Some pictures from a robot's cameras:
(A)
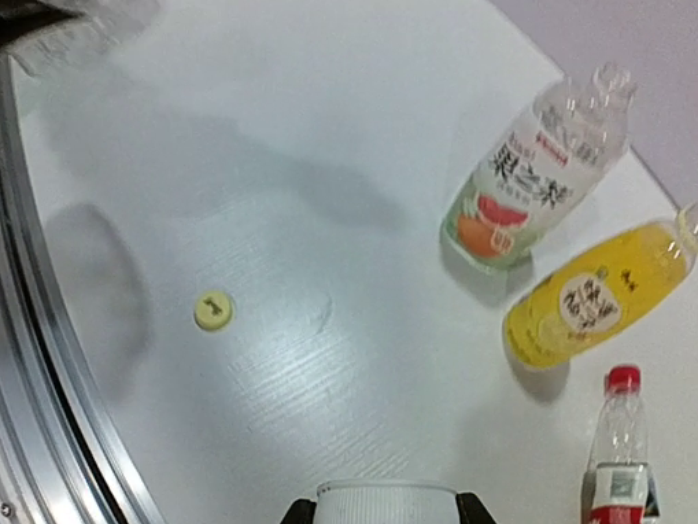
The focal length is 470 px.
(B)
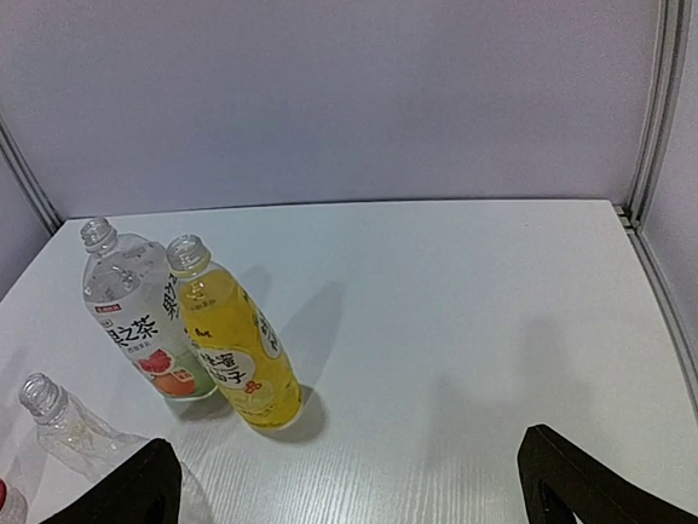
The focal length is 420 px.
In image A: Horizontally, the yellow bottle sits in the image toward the right.
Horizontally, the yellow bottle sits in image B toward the left.
